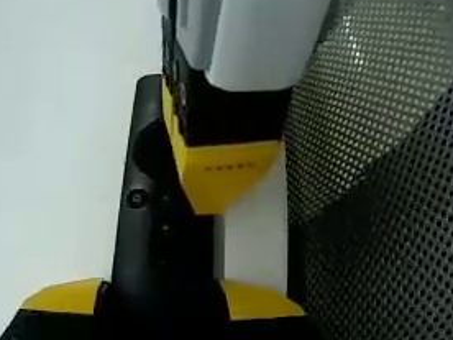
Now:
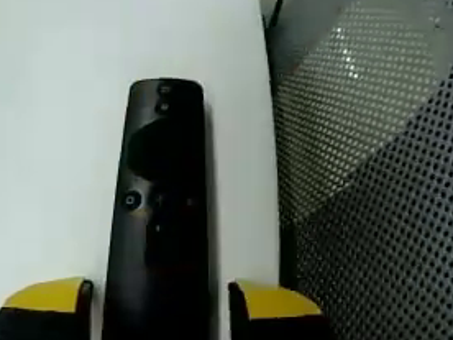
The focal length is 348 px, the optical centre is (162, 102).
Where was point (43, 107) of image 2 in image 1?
[49, 104]
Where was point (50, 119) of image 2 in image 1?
[55, 116]
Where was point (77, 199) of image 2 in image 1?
[83, 198]
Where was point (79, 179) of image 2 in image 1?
[85, 178]
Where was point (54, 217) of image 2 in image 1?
[61, 216]
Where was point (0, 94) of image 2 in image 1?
[6, 91]
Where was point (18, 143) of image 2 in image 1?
[24, 141]
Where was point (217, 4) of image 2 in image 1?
out of view
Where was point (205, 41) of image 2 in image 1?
hidden
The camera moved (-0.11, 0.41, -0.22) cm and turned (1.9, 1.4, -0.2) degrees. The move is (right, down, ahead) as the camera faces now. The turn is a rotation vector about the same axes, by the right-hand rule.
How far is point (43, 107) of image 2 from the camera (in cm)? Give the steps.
Same point in image 1: (49, 104)
Lens distortion: too large to triangulate
Depth ≈ 18.2 cm
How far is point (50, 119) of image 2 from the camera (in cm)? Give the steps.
Same point in image 1: (55, 116)
Lens distortion: too large to triangulate
Depth ≈ 17.7 cm
